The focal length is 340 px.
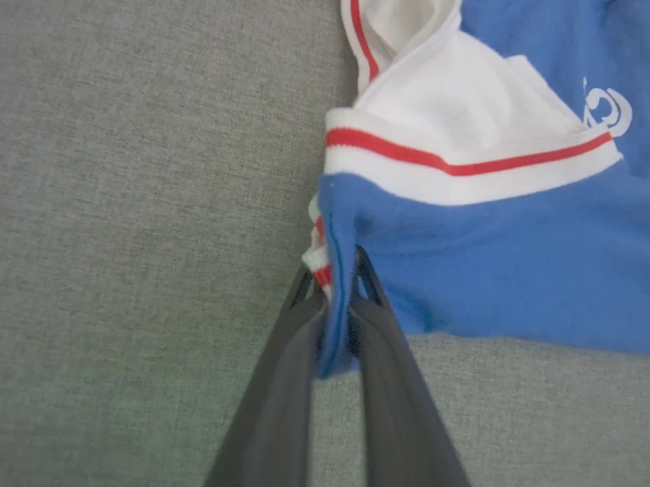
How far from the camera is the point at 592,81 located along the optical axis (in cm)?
19.2

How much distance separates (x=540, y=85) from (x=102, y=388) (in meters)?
0.22

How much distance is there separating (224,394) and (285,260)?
51 mm

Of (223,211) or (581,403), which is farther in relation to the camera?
(581,403)

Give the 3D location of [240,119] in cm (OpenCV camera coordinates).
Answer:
(-3.2, -4.8, 12.8)

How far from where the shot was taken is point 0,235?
0.10 m

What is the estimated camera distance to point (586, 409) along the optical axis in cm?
15.8

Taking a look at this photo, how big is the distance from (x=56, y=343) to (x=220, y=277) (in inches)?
2.15

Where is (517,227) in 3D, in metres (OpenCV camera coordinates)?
(0.084, -0.007, 0.148)

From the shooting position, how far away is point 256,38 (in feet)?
0.44

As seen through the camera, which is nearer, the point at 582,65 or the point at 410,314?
the point at 410,314

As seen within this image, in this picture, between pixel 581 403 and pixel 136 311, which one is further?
pixel 581 403

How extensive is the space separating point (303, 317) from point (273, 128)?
8.3 centimetres

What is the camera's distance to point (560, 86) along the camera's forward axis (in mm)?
179

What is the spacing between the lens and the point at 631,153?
0.19 m

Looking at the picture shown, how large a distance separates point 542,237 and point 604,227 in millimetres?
41

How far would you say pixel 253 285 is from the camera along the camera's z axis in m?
0.12

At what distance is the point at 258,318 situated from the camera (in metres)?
0.12

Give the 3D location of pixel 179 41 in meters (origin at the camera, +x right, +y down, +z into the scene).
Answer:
(-0.056, -0.078, 0.126)

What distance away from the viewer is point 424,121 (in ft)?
0.42

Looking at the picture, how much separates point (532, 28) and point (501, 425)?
0.20 metres

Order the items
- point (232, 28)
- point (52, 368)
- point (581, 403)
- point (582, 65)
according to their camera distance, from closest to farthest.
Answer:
point (52, 368) < point (232, 28) < point (581, 403) < point (582, 65)

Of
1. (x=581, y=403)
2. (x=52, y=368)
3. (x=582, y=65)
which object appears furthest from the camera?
(x=582, y=65)
